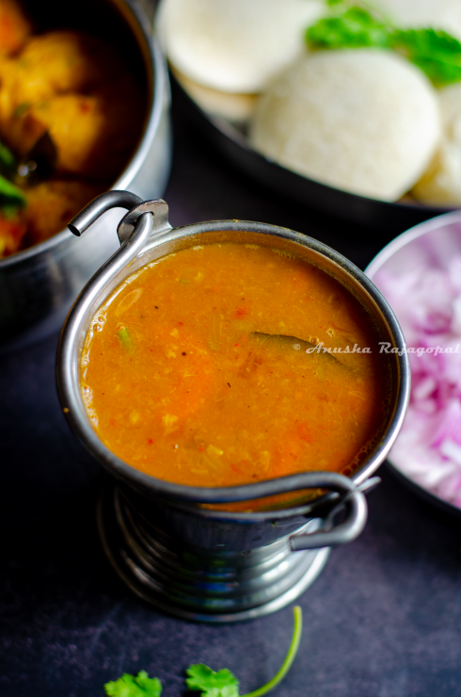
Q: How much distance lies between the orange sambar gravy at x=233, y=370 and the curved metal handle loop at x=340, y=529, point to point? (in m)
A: About 0.059m.
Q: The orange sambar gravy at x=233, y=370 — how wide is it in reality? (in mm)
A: I'd estimate 90mm.
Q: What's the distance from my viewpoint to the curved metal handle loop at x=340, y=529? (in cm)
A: Depth: 19.8cm.
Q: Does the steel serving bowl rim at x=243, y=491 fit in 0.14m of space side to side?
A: Yes
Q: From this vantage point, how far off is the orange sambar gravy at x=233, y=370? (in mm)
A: The orange sambar gravy at x=233, y=370 sits about 233mm away.
